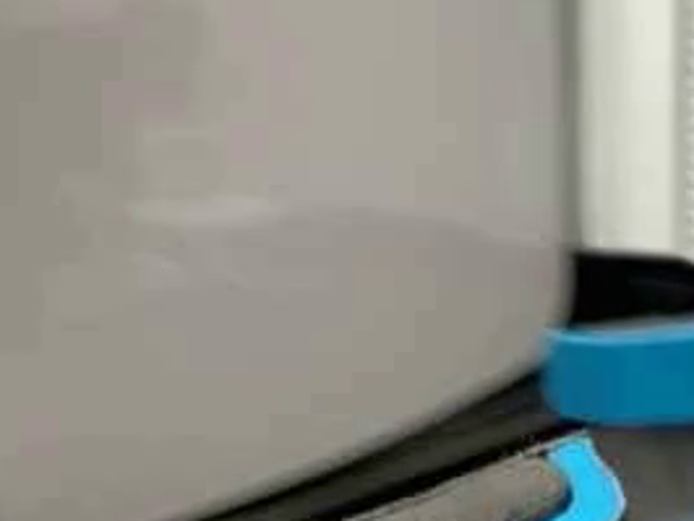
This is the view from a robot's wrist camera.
Q: Compared with point column 395, row 311, is point column 19, row 160 farther from the camera?
A: No.
Q: Checking: how far is point column 108, row 79 from my camera right now?
A: 32.8 centimetres.
Q: the depth at point column 429, row 253?
A: 45.6 centimetres.
Q: What depth does the camera see point column 489, row 256 at?
A: 49.1 centimetres.
Q: What's the spatial distance between point column 108, row 79 and point column 489, row 256?
A: 21.0 centimetres.
Q: Checking: how far is point column 113, row 113 from my camera right now?
A: 33.1 centimetres.
